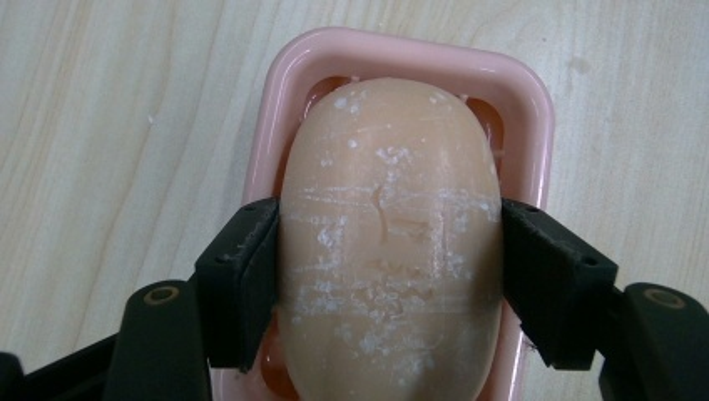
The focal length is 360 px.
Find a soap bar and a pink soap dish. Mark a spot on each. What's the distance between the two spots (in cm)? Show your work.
Soap bar: pixel (390, 234), depth ≈ 7.5 cm
Pink soap dish: pixel (333, 55), depth ≈ 10.8 cm
Offset in the image plane ≈ 5.2 cm
Depth offset = 10.8 - 7.5 = 3.3 cm
Distance = √(offset in the image plane² + depth offset²) = √(5.2² + 3.3²) = 6.2 cm
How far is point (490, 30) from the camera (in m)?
0.14
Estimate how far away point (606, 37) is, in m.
0.14
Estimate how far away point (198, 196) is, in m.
0.13
